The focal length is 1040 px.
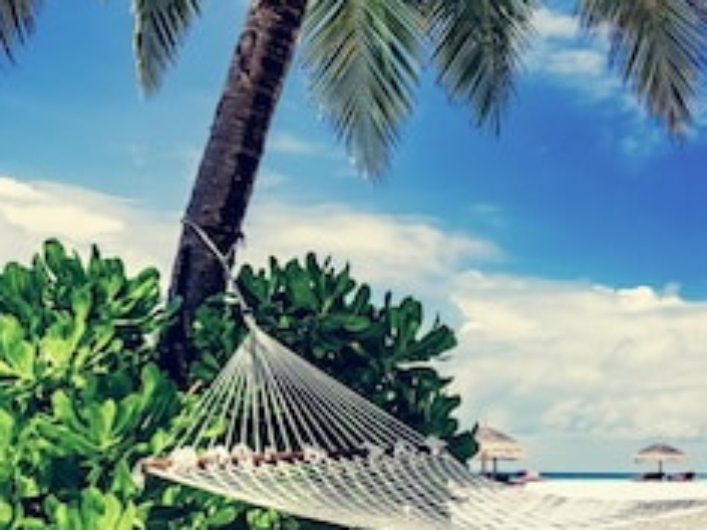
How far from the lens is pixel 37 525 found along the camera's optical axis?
236 centimetres

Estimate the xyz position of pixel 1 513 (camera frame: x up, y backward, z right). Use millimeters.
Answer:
(-542, -2442, -753)

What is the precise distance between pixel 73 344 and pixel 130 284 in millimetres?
304

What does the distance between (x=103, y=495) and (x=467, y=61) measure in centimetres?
371

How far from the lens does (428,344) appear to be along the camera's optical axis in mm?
3183

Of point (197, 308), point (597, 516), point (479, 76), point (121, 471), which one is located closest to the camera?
point (597, 516)

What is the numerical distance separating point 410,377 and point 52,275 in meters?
1.05

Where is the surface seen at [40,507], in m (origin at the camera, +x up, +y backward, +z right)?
(-0.56, -2.55, -0.70)

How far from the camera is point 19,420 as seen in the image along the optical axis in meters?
2.65

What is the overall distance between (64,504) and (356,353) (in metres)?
0.96

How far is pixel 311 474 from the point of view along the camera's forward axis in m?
2.38

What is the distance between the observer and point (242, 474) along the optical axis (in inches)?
91.6

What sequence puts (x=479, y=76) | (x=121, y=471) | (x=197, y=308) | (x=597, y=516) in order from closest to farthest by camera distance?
(x=597, y=516) < (x=121, y=471) < (x=197, y=308) < (x=479, y=76)

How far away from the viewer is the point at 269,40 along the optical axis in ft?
11.1

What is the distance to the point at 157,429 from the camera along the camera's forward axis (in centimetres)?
267

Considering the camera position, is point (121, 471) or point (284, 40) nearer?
point (121, 471)

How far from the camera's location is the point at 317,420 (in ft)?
8.68

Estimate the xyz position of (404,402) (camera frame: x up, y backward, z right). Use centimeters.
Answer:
(-41, -316, 16)

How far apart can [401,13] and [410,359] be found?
9.13ft

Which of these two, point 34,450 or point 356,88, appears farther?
point 356,88

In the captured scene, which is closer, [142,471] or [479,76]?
[142,471]

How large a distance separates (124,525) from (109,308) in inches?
28.6

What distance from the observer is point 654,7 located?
15.8 feet
